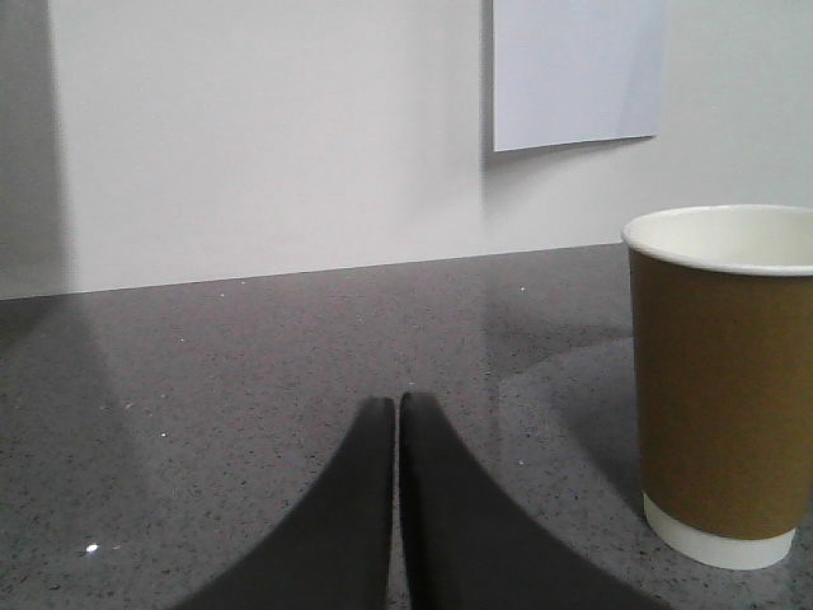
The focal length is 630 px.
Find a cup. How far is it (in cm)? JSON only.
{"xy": [724, 383], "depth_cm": 22.7}
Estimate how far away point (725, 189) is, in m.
0.69
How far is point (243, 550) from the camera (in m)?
0.27
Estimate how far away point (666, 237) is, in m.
0.27
